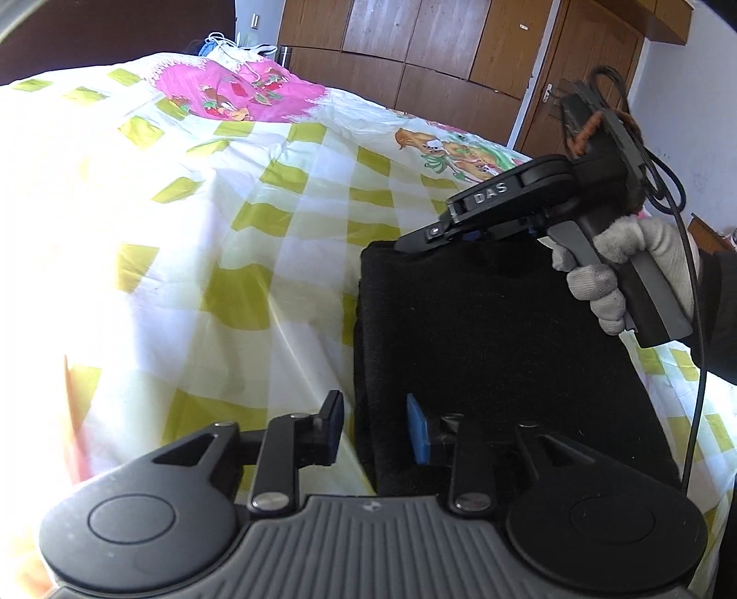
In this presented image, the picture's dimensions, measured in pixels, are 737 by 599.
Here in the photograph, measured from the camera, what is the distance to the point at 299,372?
0.674ft

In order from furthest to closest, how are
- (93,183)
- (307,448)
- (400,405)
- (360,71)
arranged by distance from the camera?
(360,71) → (93,183) → (400,405) → (307,448)

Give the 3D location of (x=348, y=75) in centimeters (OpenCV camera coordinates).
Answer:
(-14.8, -159.9, 186.6)

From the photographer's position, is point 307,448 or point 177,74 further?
point 177,74

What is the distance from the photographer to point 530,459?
73 mm

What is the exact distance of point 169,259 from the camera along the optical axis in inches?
9.15

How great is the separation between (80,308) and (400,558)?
25.3cm

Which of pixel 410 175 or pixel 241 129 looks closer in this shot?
pixel 241 129

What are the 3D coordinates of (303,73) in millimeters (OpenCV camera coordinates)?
(-452, -1644, 1861)

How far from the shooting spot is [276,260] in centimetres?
27.0

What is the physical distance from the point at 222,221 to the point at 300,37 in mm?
2282

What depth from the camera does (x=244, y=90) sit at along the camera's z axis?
636mm

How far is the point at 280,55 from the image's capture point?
50.08 inches

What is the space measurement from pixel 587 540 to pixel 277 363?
0.19 m

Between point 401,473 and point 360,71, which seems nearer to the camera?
point 401,473

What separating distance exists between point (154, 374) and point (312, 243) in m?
0.18

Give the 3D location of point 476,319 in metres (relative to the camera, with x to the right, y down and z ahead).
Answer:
(0.068, 0.002, 0.213)

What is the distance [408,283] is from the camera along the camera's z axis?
228 millimetres

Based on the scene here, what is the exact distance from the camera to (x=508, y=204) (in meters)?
0.19

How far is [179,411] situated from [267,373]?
0.195 ft

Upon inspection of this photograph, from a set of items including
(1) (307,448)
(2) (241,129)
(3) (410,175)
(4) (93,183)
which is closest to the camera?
(1) (307,448)

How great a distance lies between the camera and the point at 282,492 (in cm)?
6.2

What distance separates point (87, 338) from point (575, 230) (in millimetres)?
333
